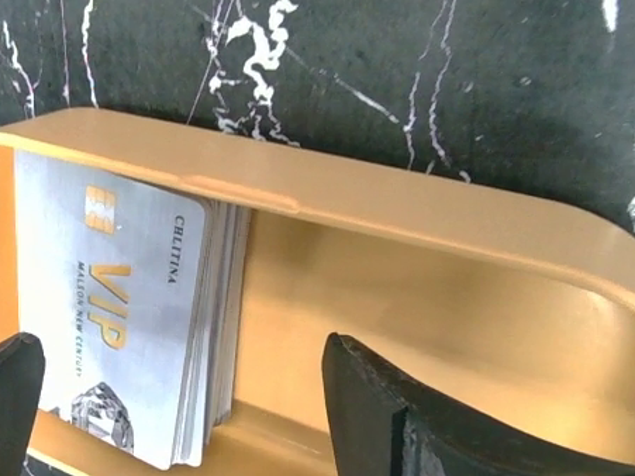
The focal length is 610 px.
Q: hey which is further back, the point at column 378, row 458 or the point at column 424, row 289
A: point at column 424, row 289
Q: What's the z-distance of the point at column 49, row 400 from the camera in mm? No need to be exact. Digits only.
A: 176
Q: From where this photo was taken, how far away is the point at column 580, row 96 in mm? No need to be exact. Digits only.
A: 136
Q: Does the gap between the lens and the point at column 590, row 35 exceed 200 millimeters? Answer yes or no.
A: no
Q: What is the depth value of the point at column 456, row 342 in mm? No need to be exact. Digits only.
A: 160
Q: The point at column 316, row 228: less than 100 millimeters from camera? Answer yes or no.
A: no
